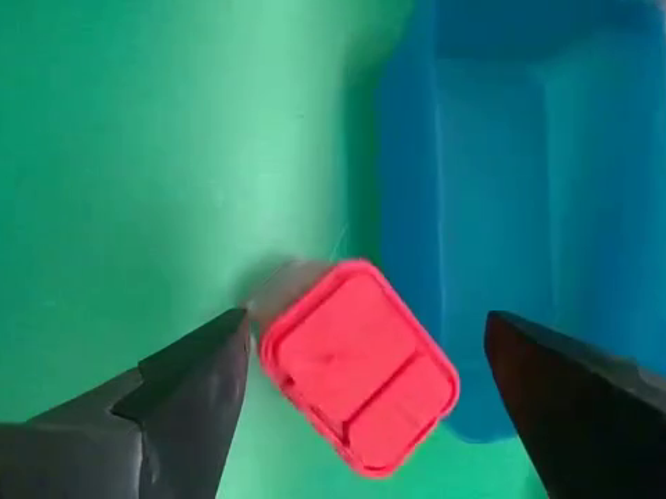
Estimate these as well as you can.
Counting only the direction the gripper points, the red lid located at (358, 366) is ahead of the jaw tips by two centimetres.
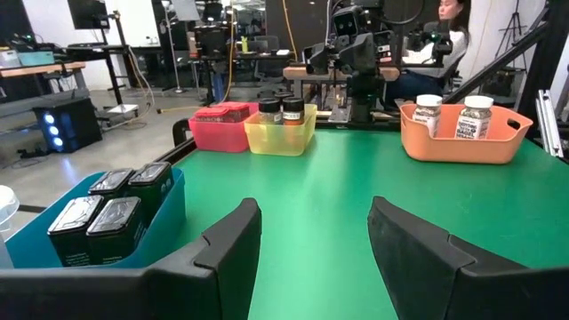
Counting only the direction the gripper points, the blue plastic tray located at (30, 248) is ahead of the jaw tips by fourteen centimetres.
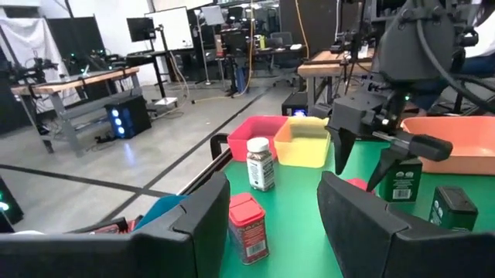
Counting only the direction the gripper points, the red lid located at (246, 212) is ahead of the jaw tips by twenty centimetres.
